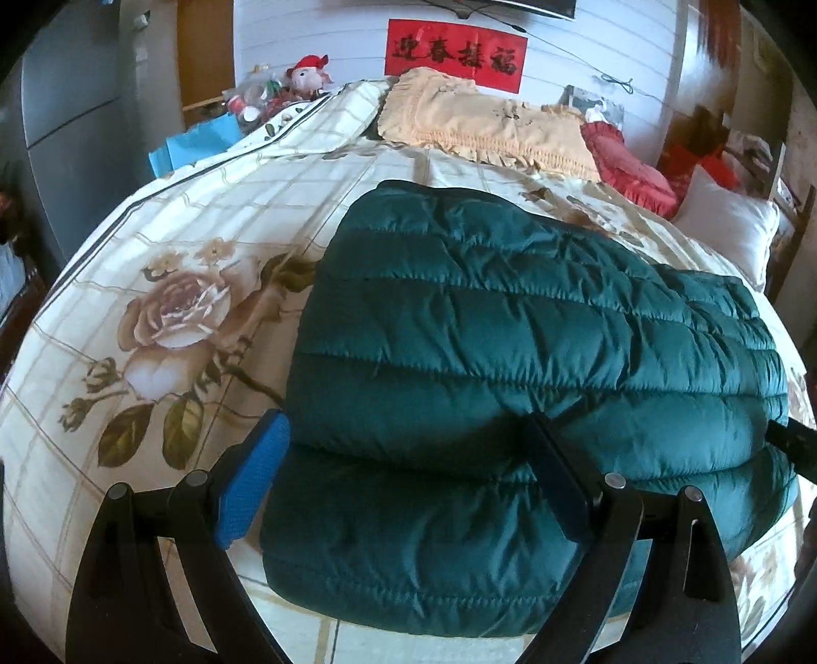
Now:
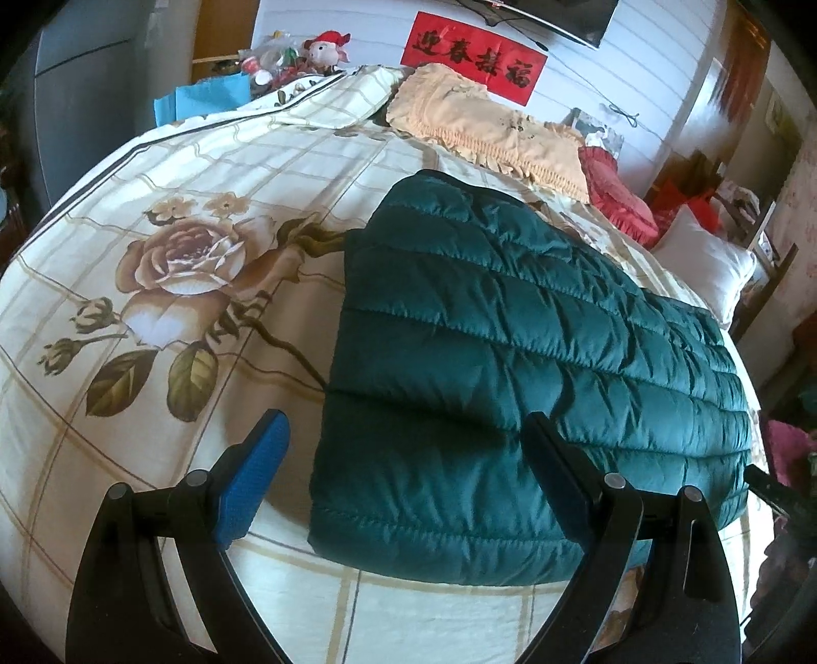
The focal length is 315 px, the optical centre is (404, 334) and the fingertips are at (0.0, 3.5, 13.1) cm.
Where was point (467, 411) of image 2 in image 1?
[412, 462]
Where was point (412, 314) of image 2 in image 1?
[353, 353]
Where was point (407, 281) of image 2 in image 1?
[347, 316]
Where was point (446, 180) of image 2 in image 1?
[408, 188]
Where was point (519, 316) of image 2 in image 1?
[477, 339]
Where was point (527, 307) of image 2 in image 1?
[487, 326]
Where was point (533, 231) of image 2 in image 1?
[507, 227]
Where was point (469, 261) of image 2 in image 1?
[423, 280]
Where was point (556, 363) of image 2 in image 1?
[529, 390]
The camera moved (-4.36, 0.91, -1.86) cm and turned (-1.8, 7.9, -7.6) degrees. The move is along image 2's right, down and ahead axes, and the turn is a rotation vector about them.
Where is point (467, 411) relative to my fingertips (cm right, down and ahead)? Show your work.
Match in image 1: (412, 462)
Lens distortion: small
With the camera's turn undone = (412, 462) rotated by (1.8, -7.9, 7.6) degrees = (352, 449)
Shift in x = 352 − 467 = -115 px
Pixels from centre = 352 − 404 = -52 px
Depth = (focal length × move right − pixels from centre × move ahead) ÷ shift = (315 × (-4.36) − (-52) × (-1.86)) ÷ (-115) = (-1373.4 − 96.72) ÷ (-115) = -1470.12 ÷ (-115) = 12.8 cm
Right of the camera ≈ 2.7 cm
Down from the camera ≈ 3.2 cm
From the fingertips = (right, down, depth) − fingertips = (2.7, 3.2, 12.8) − (0.0, 3.5, 13.1) = (2.7, -0.3, -0.3) cm
Would closing now pinch that exact spot? maybe
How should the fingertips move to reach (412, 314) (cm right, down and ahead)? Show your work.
Match in image 1: (353, 353)
Lens distortion: small
With the camera's turn undone = (353, 353) rotated by (1.8, -7.9, 7.6) degrees = (306, 333)
Shift in x = 306 − 412 = -106 px
Pixels from centre = 306 − 404 = -98 px
Depth = (focal length × move right − pixels from centre × move ahead) ÷ shift = (315 × (-4.36) − (-98) × (-1.86)) ÷ (-106) = (-1373.4 − 182.28) ÷ (-106) = -1555.68 ÷ (-106) = 14.7 cm
Right of the camera = (x − centre x) × depth ÷ focal length = (412 − 404) × 14.7 ÷ 315 = 0.4 cm
Down from the camera = (y − centre y) × depth ÷ focal length = (314 − 334) × 14.7 ÷ 315 = -0.9 cm
From the fingertips = (right, down, depth) − fingertips = (0.4, -0.9, 14.7) − (0.0, 3.5, 13.1) = (0.4, -4.4, 1.6) cm
Would closing now pinch that exact spot? no
